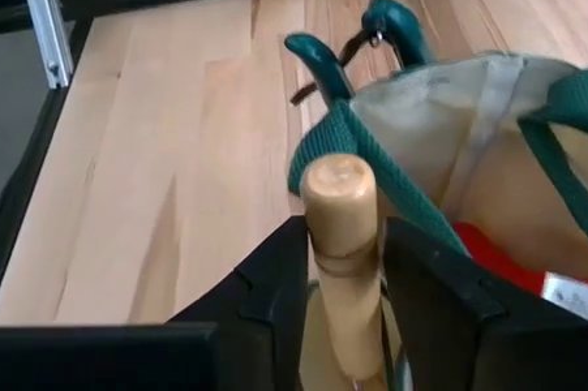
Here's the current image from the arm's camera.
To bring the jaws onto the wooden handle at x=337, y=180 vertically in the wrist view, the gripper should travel 17 millimeters up.
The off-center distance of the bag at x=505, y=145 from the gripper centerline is 74 millimeters right.
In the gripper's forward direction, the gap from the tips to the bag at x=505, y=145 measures 80 millimeters.
